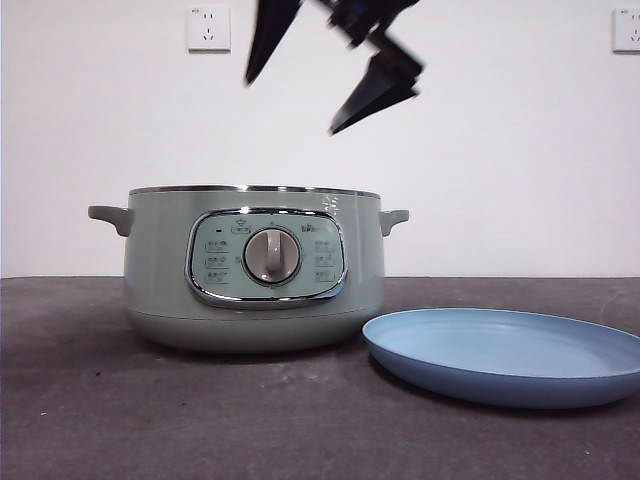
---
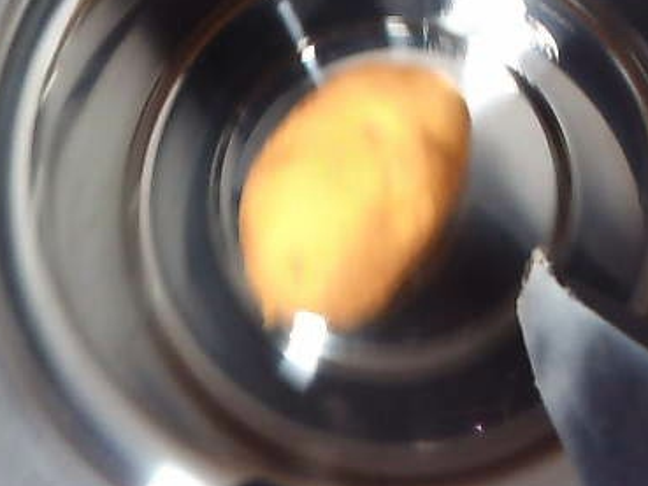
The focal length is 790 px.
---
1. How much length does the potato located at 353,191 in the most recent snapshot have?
Roughly 0.097 m at its longest.
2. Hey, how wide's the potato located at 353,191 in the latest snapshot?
Just about 0.061 m.
